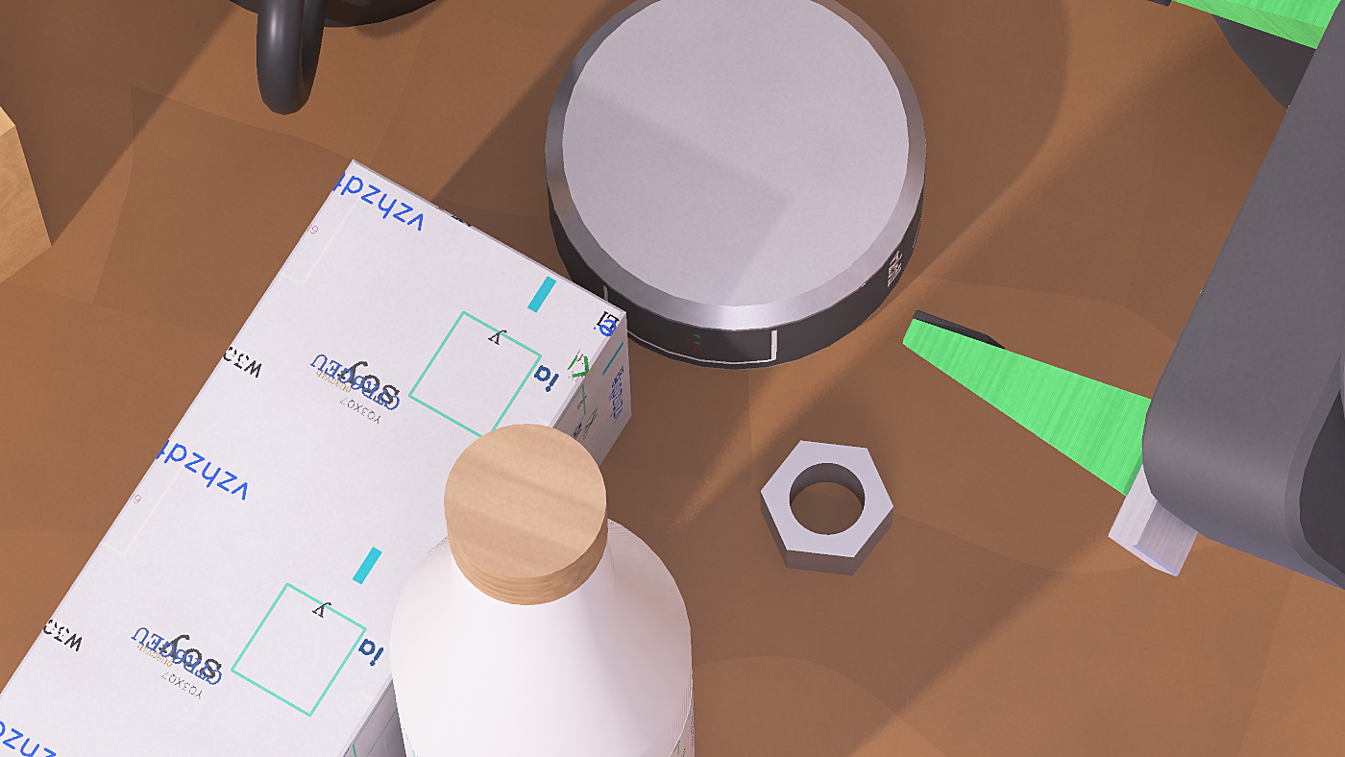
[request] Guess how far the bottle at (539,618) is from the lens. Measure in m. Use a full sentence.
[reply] The distance between the lens and the bottle at (539,618) is 1.16 metres.
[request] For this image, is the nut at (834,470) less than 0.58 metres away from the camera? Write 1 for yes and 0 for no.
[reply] 0
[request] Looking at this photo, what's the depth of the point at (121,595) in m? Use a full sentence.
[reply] The point at (121,595) appears at a camera distance of 1.31 metres.
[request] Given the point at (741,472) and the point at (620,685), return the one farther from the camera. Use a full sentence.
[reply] Of the point at (741,472) and the point at (620,685), the more distant from the viewpoint is the point at (741,472).
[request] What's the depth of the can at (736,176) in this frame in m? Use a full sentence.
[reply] The can at (736,176) is at a depth of 1.37 metres.
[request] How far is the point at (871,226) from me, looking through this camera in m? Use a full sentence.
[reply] The point at (871,226) is at a depth of 1.37 metres.
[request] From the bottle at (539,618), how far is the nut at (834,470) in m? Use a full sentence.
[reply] The Euclidean distance from the bottle at (539,618) to the nut at (834,470) measures 0.23 metres.
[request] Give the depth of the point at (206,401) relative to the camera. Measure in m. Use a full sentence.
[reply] The point at (206,401) sits 1.32 metres from the camera.
